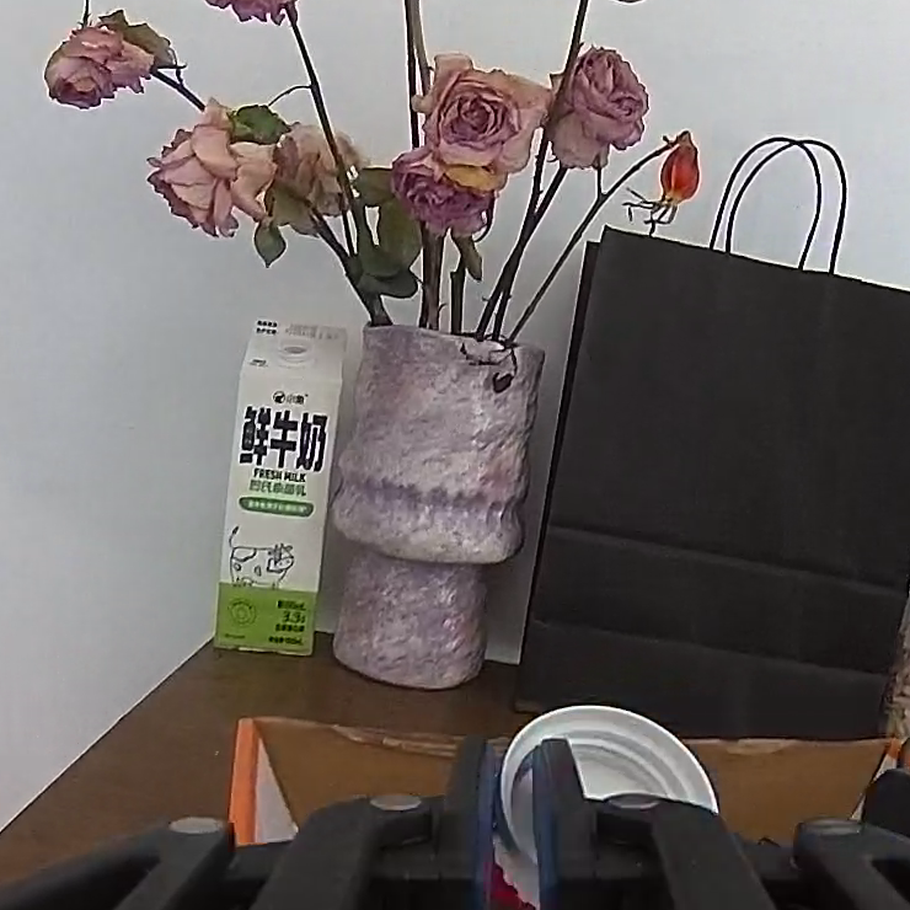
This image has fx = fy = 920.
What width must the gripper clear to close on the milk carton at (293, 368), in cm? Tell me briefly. About 7.2 cm.
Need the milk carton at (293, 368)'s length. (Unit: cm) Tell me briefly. 23.2 cm, roughly.
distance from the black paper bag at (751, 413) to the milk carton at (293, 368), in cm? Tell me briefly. Roughly 31.0 cm in a straight line.
